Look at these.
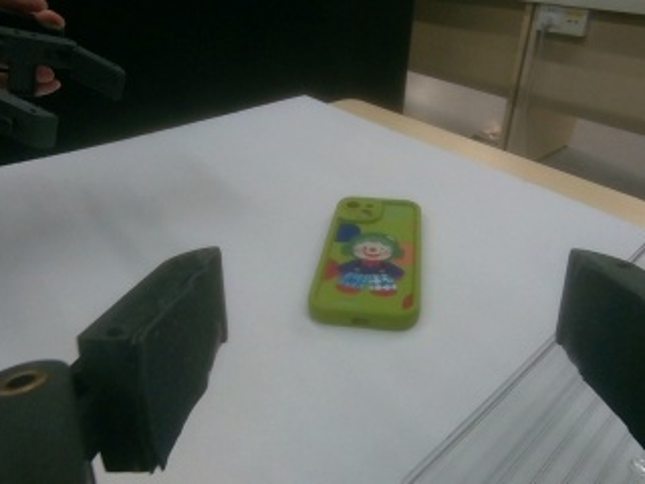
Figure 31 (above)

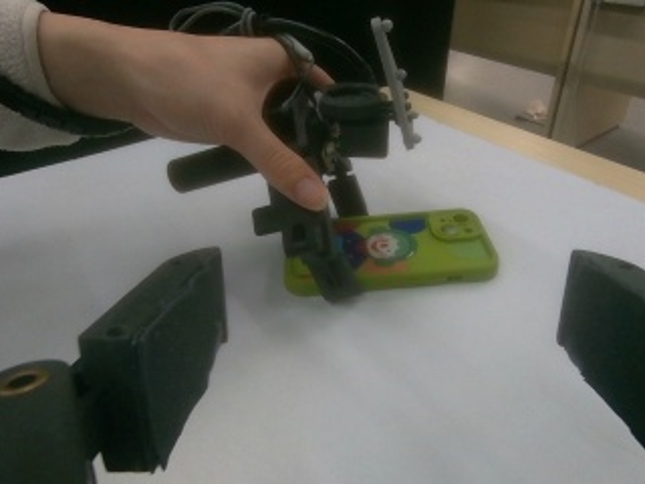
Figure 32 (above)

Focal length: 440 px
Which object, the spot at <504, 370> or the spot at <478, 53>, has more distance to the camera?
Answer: the spot at <478, 53>
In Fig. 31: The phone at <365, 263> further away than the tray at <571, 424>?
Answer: yes
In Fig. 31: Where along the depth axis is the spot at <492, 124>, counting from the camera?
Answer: Its depth is about 231.7 cm.
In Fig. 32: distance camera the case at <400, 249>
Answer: The case at <400, 249> sits about 31.8 cm away.
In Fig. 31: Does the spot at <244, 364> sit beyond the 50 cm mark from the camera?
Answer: no
